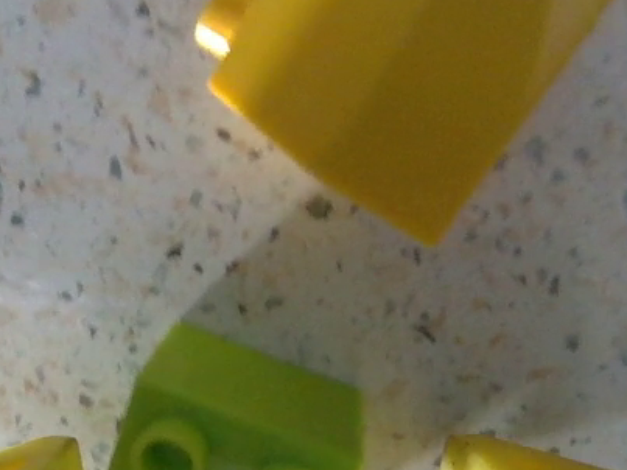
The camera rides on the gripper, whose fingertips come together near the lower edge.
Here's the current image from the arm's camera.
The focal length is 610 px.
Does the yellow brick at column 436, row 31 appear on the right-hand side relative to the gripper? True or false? True
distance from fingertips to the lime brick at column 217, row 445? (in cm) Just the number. 1.7
